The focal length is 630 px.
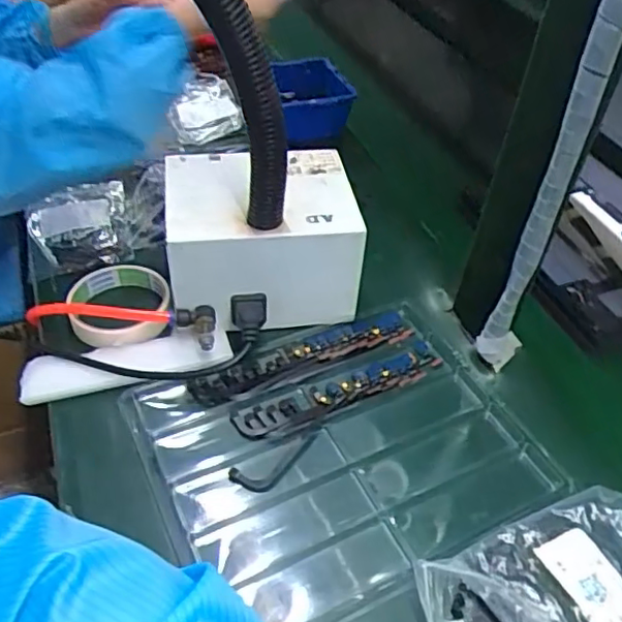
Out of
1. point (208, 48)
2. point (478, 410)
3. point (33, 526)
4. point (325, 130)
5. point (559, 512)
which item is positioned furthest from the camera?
point (208, 48)

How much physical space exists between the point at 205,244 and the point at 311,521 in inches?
8.60

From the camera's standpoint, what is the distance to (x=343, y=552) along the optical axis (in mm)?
413

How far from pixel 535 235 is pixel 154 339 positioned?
0.31 metres

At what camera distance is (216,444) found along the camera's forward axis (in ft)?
1.55

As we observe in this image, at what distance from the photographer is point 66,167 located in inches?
21.82

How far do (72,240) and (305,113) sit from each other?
1.081 feet

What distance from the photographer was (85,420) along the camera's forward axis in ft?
1.58

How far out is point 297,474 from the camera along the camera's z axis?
0.45 meters

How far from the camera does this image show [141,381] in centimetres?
49.5

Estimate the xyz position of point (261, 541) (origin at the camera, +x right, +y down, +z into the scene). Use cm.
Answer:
(-3.3, 15.4, 41.9)

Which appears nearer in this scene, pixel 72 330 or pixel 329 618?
pixel 329 618

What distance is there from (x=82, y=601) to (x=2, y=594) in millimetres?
41

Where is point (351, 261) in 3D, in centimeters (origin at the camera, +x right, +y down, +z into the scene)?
(3.3, -3.9, 50.5)

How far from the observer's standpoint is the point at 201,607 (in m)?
0.34

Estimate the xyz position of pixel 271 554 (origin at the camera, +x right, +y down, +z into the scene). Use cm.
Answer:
(-2.6, 16.0, 41.3)

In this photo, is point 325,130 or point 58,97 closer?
point 58,97

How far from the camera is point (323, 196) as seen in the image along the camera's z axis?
52.9 cm

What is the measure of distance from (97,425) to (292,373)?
15.6cm

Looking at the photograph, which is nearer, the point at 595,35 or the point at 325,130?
the point at 595,35

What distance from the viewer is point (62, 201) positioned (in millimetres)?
681

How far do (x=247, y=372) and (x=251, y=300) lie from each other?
61mm

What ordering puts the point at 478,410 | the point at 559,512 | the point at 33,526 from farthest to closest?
the point at 478,410
the point at 559,512
the point at 33,526
